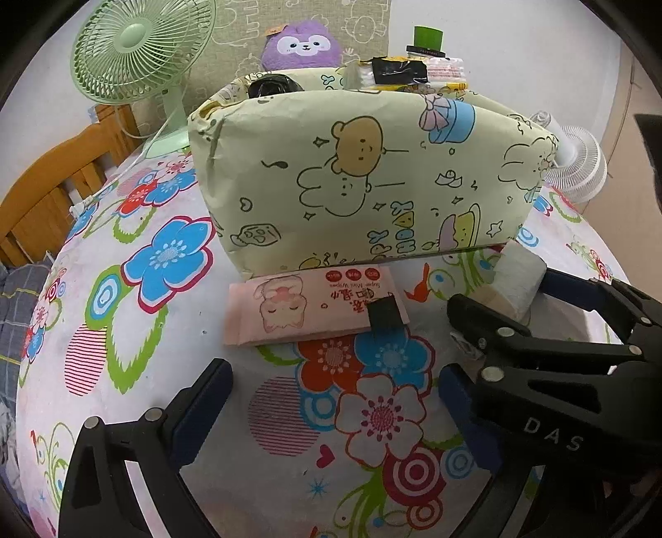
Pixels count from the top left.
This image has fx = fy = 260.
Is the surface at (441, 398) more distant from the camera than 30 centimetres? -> No.
